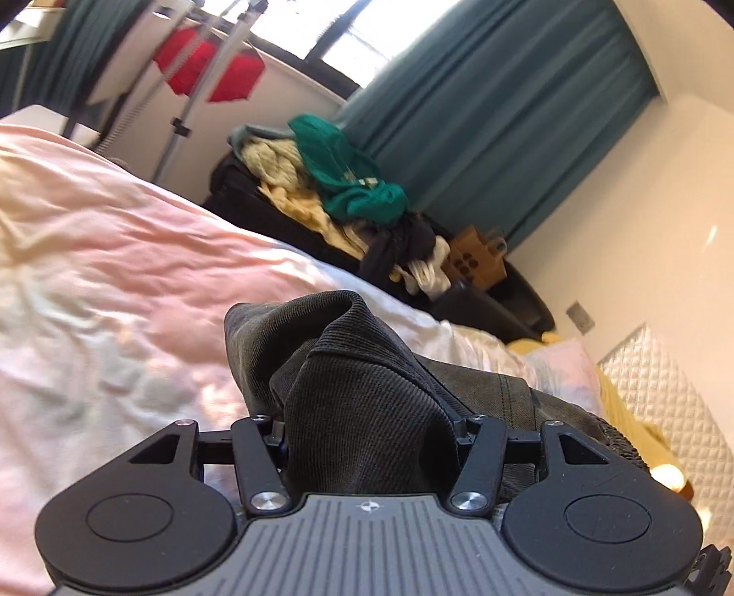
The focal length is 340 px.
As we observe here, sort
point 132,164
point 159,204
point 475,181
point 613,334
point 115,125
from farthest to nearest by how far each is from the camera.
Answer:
point 475,181
point 613,334
point 132,164
point 115,125
point 159,204

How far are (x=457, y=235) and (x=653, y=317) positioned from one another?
112.0cm

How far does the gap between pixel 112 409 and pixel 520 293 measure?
1.843m

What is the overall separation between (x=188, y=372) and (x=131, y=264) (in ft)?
0.426

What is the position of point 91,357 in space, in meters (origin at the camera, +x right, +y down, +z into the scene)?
(-0.219, 0.029, 0.200)

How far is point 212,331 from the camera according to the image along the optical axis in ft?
1.019

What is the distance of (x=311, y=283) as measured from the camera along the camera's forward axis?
46.1 centimetres

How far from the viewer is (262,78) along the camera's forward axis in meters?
1.147

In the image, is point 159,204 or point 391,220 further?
point 391,220

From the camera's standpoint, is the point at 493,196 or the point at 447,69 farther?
the point at 493,196

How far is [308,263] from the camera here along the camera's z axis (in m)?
0.486

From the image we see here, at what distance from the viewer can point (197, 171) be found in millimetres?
1265

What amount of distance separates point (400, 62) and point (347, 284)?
3.958 feet

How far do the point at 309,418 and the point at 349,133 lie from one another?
1.471 meters

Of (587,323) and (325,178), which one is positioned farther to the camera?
(587,323)

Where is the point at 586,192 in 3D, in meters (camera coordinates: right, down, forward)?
(1.287, -0.774, 1.656)

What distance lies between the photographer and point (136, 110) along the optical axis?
2.171ft

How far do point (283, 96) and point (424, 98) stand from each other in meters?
0.623

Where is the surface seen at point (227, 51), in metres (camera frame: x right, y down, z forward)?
(-0.378, -0.711, 0.629)

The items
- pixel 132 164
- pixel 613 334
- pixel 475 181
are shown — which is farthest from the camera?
pixel 475 181

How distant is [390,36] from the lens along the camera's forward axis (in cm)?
120.6

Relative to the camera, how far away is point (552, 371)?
3.265 ft

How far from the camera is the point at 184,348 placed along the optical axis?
0.279 m
